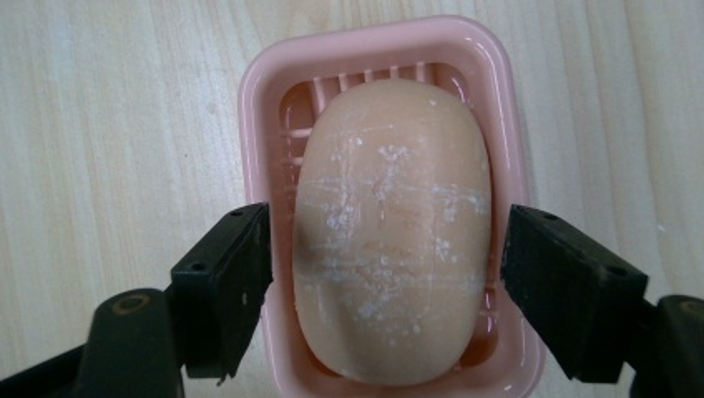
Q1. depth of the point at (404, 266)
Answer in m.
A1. 0.096

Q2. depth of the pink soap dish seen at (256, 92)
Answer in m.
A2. 0.111

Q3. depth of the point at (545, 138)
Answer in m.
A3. 0.136

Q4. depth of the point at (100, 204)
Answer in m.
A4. 0.152

